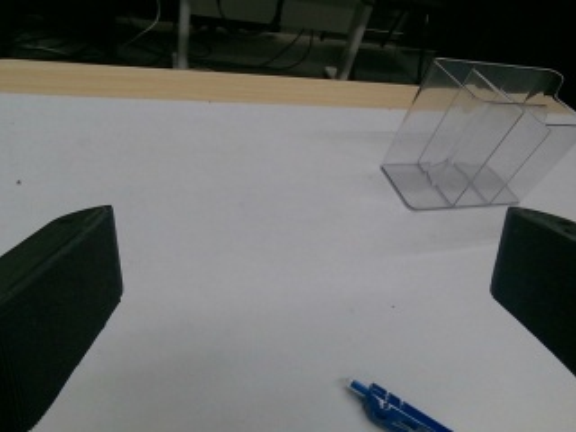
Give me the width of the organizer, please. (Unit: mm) ~133 mm
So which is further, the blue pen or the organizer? the organizer
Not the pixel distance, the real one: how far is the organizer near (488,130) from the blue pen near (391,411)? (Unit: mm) ~204 mm
